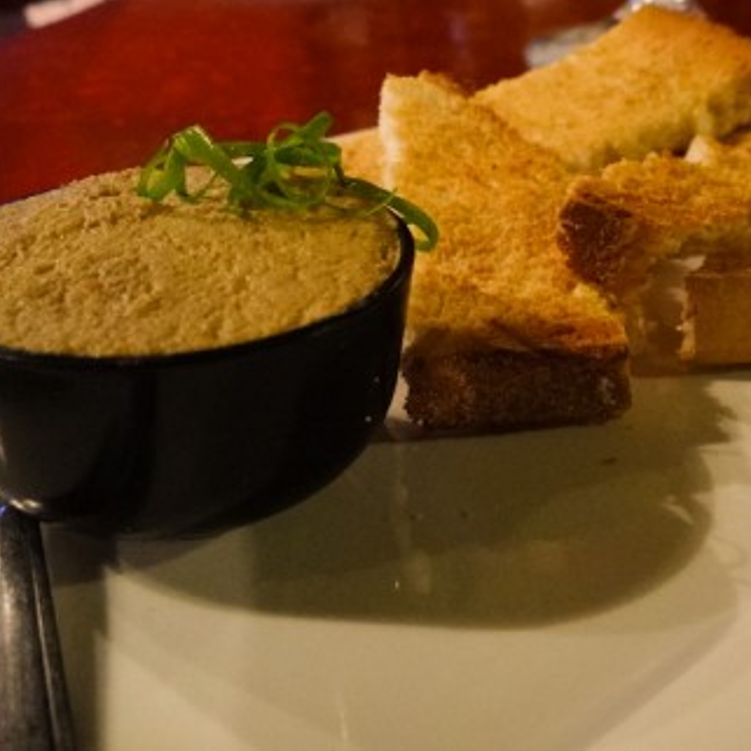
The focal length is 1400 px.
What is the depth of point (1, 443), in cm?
19.8
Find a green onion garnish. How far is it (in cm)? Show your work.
Pixel: (277, 176)
Endpoints: (148, 160), (429, 216)
Size in pixels = √((429 - 148)² + (216 - 160)²) = 287 px
Actual size ≈ 4.7 cm
Depth = focal length · actual size / size in pixels = 1400 · 4.7 / 287 = 22.9 cm
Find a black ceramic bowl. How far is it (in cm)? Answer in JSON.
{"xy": [169, 415], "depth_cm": 19.4}
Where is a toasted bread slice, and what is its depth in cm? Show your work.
Pixel: (492, 272)
Endpoints: (426, 76), (543, 422)
Size in pixels = √((543 - 426)² + (422 - 76)²) = 365 px
Actual size ≈ 6.7 cm
Depth = focal length · actual size / size in pixels = 1400 · 6.7 / 365 = 25.7 cm
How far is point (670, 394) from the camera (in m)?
0.258
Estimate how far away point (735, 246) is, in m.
0.276
